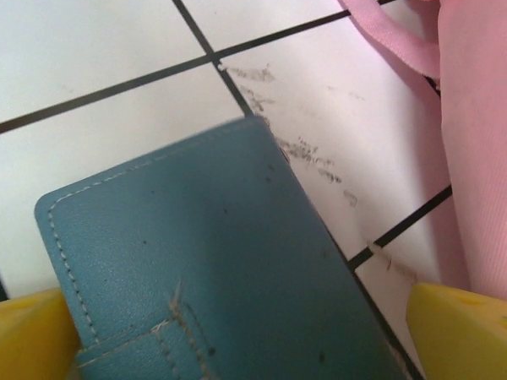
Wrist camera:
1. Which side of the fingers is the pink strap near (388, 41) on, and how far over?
0.071 metres right to line up with the pink strap near (388, 41).
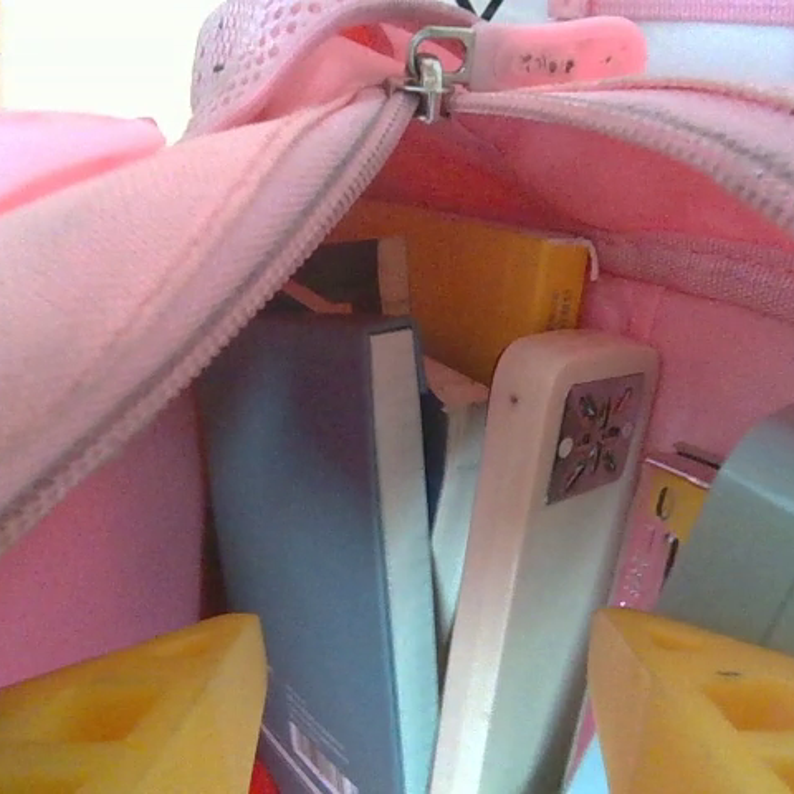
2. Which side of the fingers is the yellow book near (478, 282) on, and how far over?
0.012 metres right to line up with the yellow book near (478, 282).
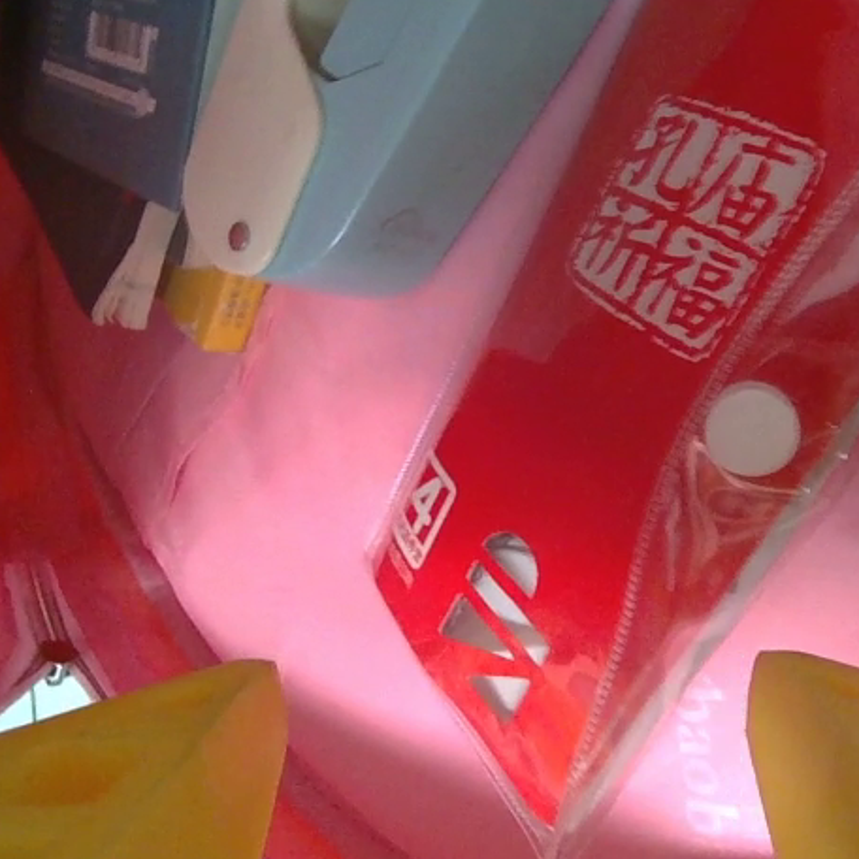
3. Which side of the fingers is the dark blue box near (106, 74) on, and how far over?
0.099 metres left to line up with the dark blue box near (106, 74).
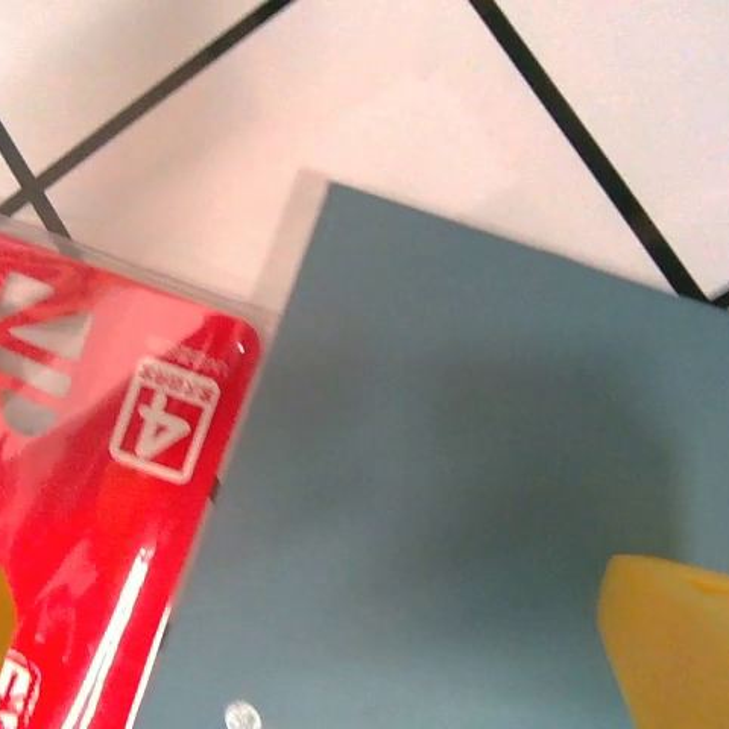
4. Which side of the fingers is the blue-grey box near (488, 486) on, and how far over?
0.037 metres right to line up with the blue-grey box near (488, 486).
